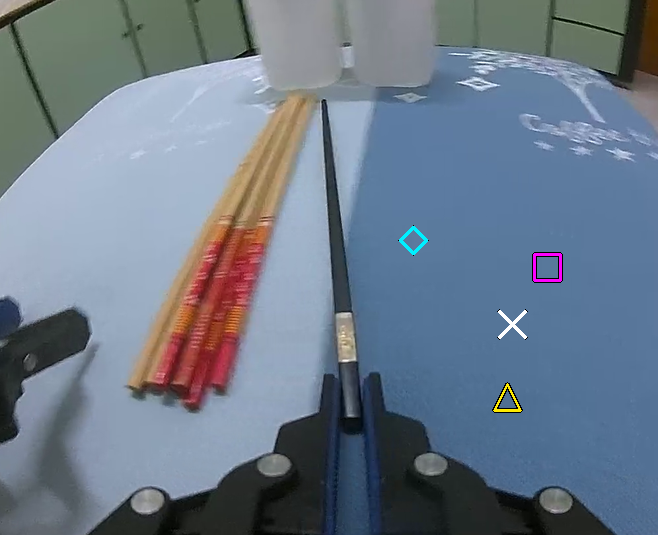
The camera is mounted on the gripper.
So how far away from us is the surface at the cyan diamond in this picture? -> 17.3cm
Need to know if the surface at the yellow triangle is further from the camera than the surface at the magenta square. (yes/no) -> no
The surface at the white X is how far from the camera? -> 13.7cm
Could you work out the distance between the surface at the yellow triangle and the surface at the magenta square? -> 6.5cm
